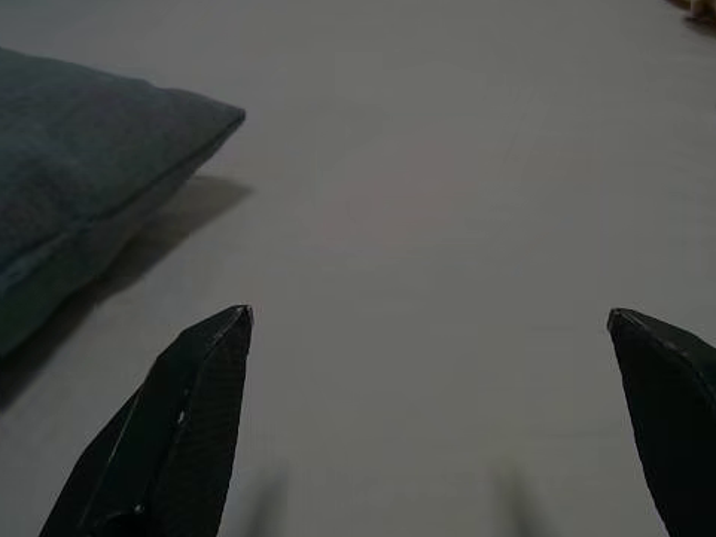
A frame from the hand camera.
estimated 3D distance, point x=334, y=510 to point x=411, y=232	15 cm.
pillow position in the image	x=26, y=179
